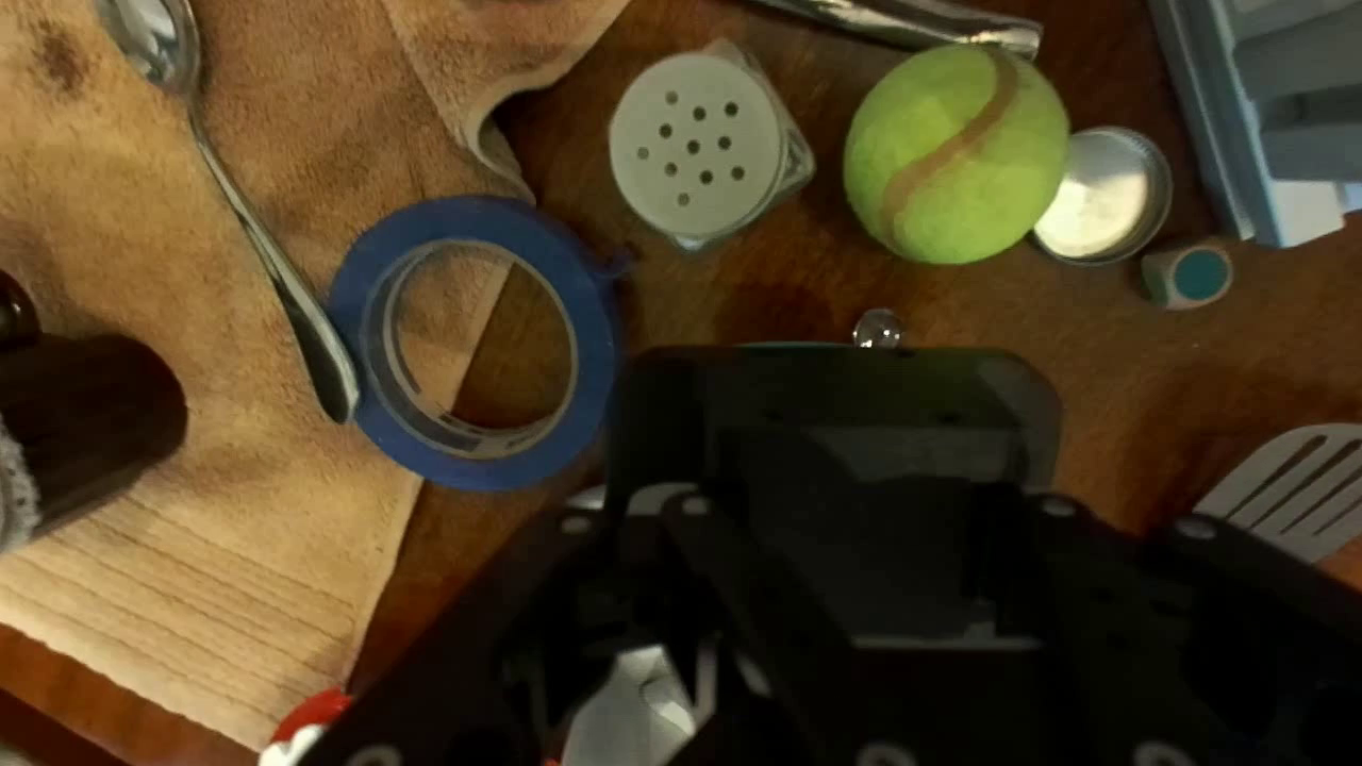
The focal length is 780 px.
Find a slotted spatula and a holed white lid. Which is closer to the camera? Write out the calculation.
Slotted spatula: pixel (1294, 485), depth ≈ 24.8 cm
Holed white lid: pixel (698, 143), depth ≈ 17.7 cm
Depths: 17.7 < 24.8
Closer: holed white lid
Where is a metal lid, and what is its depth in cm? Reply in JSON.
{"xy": [1102, 197], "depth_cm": 26.0}
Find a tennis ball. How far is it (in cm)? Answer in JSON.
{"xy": [958, 153], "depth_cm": 20.2}
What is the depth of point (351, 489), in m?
0.325
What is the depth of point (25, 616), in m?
0.382
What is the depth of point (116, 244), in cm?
31.8
